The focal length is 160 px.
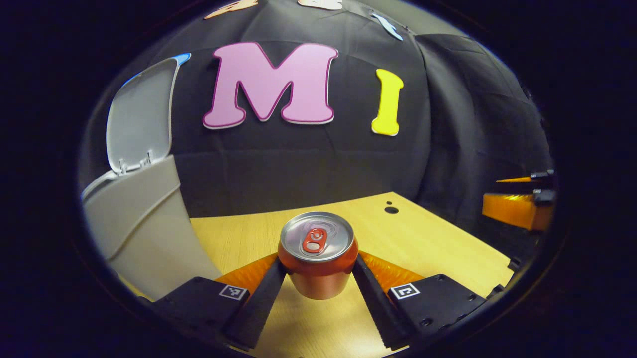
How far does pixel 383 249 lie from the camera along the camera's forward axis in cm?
35.6

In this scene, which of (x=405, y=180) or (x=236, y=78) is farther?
(x=405, y=180)

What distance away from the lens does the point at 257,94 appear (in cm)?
32.4

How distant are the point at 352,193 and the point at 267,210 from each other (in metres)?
0.328

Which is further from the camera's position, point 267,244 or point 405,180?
point 405,180

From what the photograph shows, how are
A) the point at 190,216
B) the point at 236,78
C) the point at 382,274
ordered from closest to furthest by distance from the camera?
the point at 382,274 → the point at 236,78 → the point at 190,216

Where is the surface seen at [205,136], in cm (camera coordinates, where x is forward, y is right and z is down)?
(32.7, -30.0, -14.1)

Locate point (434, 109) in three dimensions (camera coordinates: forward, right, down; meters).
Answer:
(0.546, 0.573, -0.420)

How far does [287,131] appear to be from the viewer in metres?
0.408

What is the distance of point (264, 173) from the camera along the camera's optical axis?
0.448m

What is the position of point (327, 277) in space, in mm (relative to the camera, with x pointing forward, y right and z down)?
(97, 6, 77)

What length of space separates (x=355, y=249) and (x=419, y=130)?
2.377 ft

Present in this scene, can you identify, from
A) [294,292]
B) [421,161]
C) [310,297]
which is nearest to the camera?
[310,297]

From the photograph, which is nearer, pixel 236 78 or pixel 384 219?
pixel 236 78

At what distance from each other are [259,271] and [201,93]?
0.458 metres

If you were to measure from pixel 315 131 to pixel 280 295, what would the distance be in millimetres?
468

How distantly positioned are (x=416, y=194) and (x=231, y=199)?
910mm

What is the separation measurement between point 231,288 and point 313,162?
45.3 centimetres

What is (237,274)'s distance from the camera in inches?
3.43

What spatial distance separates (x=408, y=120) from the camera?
53.5cm

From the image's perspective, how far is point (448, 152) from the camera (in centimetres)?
55.5

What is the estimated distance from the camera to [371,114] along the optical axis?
466 mm

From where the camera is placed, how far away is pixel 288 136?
0.418m
